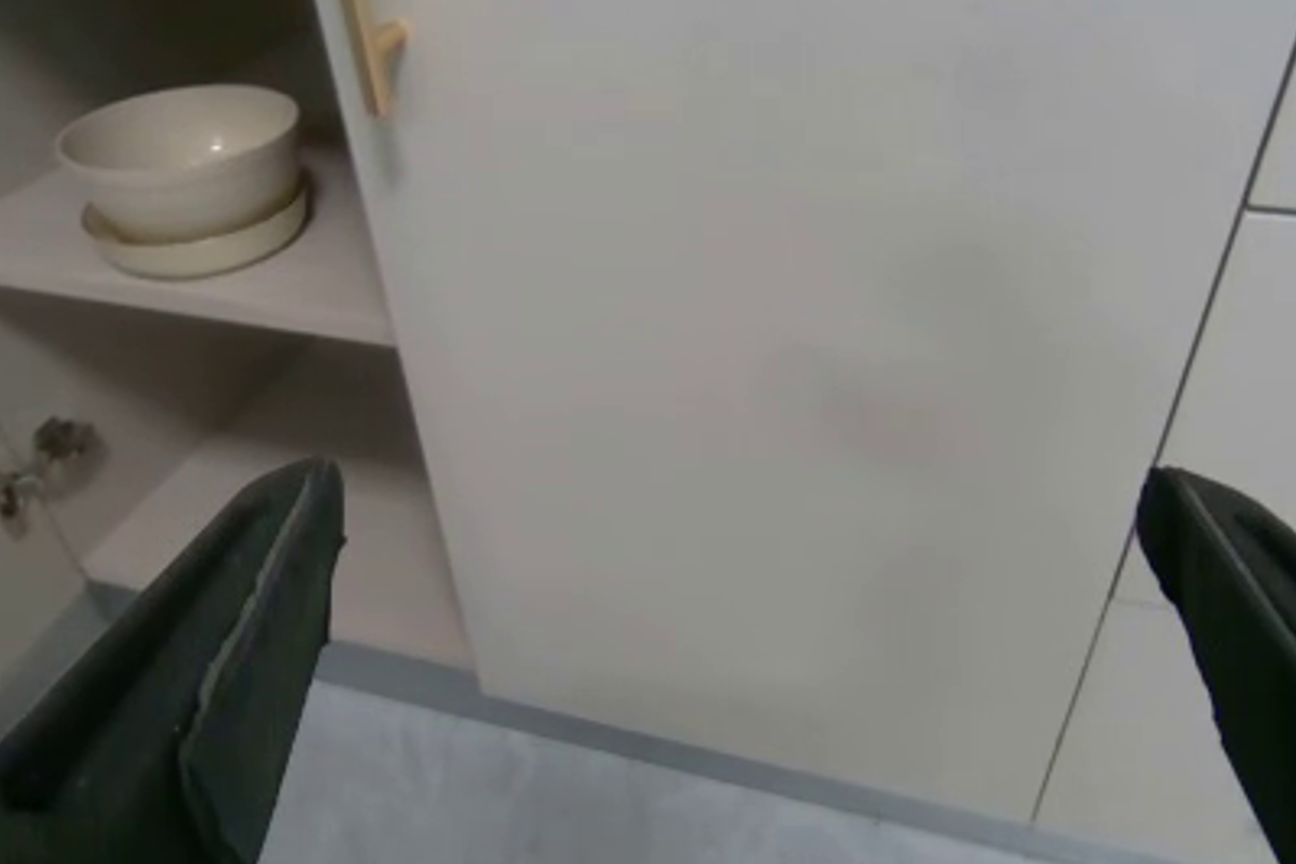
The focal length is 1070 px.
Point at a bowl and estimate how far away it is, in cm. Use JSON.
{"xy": [203, 193], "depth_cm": 64.1}
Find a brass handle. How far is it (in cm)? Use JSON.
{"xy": [375, 37], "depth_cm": 46.8}
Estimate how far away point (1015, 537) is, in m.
0.562
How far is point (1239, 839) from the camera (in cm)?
66.7
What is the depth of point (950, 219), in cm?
45.8
